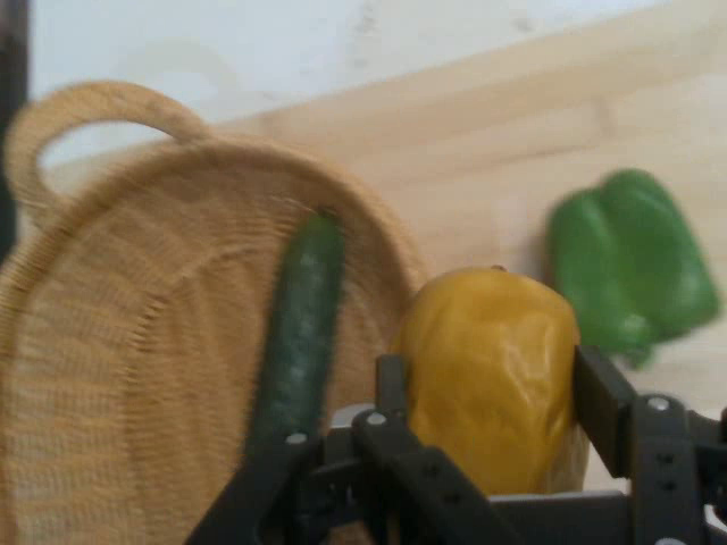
So how far away from us is pixel (105, 26) in this picture? Tell me briefly. Roughly 48.5 centimetres.
So how far away from us is pixel (304, 403) in this picture? Tell me briefly. Roughly 34.1 centimetres.
So how far away from us is pixel (556, 142) in this picture? Tell me briefly. Roughly 37.4 centimetres.
So how far away from us is the yellow pepper near (487, 341) in this picture? Tell me briefly. Roughly 16.9 centimetres.
So how far away from us is pixel (326, 202) in this picture? Tell me briefly. Roughly 36.4 centimetres.
So how far away from us is pixel (444, 329) in this picture? Tell me briefly. Roughly 17.7 centimetres.
